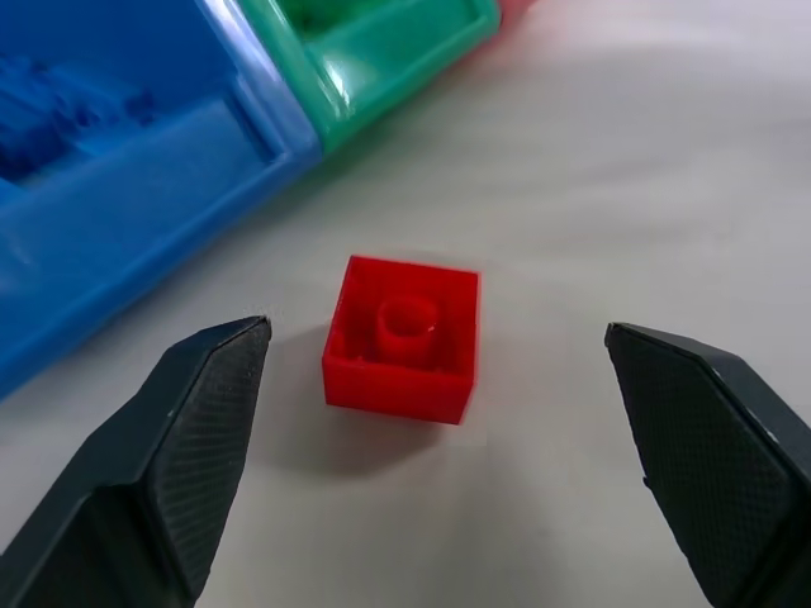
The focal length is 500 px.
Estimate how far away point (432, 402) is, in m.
0.105
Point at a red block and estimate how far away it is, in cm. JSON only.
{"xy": [403, 332], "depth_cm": 10.9}
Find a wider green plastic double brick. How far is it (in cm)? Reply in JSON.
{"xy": [352, 57], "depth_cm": 14.4}
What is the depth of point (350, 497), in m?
0.105
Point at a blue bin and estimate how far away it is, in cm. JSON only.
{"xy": [128, 85], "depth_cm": 14.7}
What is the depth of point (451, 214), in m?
0.161
